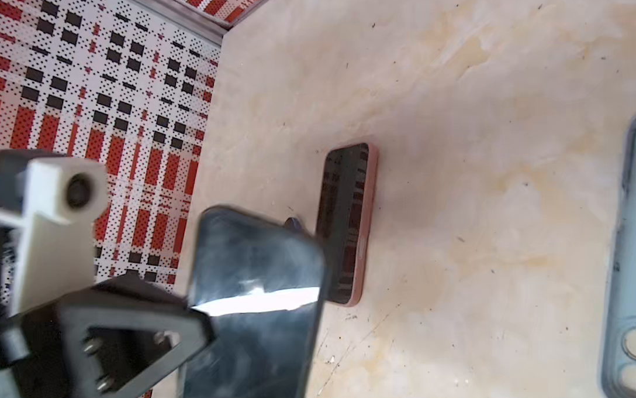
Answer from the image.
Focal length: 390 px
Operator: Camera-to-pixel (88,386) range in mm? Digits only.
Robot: 214
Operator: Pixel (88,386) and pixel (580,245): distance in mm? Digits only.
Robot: 285
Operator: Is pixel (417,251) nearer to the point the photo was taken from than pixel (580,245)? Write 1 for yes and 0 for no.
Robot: 0
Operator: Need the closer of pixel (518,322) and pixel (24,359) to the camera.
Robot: pixel (24,359)
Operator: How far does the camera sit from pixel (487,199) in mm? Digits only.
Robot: 272
